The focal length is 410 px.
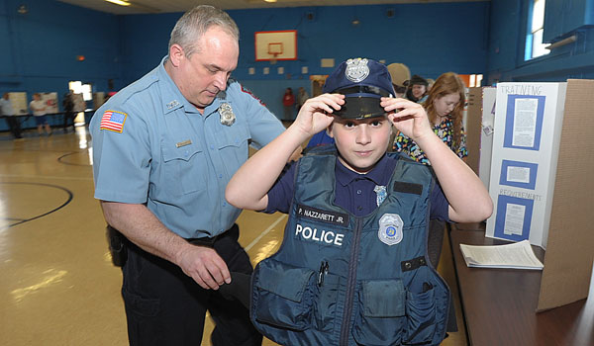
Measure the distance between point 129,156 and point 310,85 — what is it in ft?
49.3

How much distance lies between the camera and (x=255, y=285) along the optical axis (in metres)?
1.14

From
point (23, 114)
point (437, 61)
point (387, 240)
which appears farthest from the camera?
point (437, 61)

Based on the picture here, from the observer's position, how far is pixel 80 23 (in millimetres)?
15625

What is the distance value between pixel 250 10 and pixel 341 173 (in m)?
16.2

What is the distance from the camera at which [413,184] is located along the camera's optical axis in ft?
3.63

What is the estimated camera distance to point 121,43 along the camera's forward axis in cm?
1773

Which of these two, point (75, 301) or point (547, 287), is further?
point (75, 301)

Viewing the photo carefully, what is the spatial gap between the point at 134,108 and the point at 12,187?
548cm

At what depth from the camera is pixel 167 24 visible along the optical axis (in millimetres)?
16953

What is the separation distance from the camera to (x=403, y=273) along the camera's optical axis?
41.9 inches

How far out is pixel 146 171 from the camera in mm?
1469

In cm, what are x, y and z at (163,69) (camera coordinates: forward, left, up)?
(166, 54, 42)

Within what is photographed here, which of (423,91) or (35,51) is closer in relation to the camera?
(423,91)

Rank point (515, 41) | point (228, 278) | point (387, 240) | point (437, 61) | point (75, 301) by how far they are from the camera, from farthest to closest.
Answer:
point (437, 61) > point (515, 41) > point (75, 301) > point (228, 278) > point (387, 240)

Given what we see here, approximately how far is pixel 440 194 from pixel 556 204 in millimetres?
368

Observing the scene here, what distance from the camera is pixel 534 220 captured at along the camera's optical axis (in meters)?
1.78

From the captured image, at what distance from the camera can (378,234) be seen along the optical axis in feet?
3.51

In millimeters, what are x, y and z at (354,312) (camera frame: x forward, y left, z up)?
(1041, -147, -355)

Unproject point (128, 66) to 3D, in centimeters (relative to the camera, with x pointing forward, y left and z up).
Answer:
(1786, 734, 463)

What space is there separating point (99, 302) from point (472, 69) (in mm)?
14684

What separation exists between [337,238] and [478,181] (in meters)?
0.40

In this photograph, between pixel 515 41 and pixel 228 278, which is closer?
pixel 228 278
